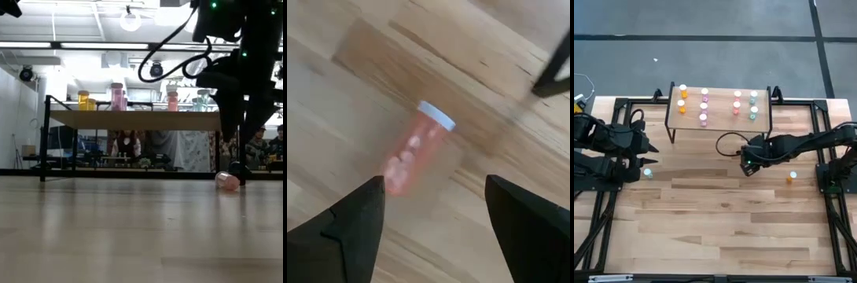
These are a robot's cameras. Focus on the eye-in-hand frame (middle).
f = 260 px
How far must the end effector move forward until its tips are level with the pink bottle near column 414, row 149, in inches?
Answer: 3.0 inches
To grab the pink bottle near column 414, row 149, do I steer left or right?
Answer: Left
